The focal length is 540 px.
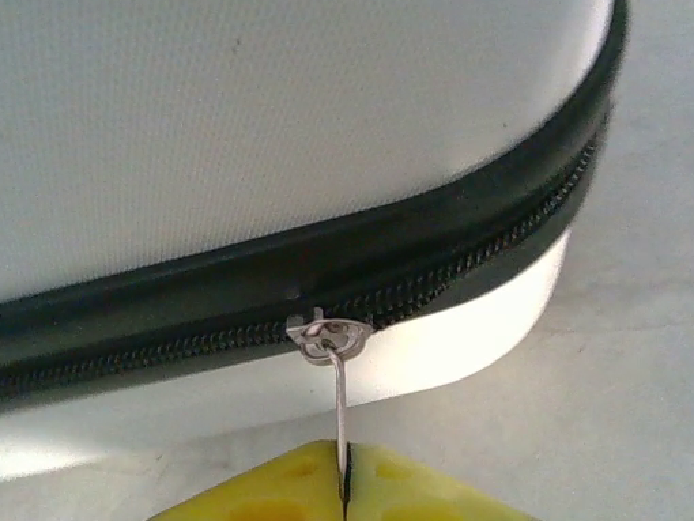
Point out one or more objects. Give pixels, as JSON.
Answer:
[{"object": "zipper band", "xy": [180, 332]}]

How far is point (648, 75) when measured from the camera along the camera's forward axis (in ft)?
0.775

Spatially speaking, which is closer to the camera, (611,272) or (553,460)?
(553,460)

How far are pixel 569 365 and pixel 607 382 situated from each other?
0.51 inches

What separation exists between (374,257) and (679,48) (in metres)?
0.225

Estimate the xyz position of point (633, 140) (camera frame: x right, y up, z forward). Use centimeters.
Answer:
(11.8, 4.9, 22.2)

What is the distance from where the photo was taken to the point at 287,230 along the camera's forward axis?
0.087 meters

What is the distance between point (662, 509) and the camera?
155 millimetres

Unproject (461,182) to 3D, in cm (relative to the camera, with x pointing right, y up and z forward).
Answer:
(1.8, 1.2, 8.6)

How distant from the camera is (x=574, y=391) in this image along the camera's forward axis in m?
0.179

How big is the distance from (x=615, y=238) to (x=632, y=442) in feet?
0.247

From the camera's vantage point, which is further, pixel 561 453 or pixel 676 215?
pixel 676 215

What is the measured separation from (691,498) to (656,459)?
1.3 cm

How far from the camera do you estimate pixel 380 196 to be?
0.085 m

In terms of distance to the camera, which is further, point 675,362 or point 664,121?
point 664,121

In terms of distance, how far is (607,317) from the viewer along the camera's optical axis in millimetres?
188

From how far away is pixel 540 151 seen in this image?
3.38 inches

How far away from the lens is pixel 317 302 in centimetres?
9.3
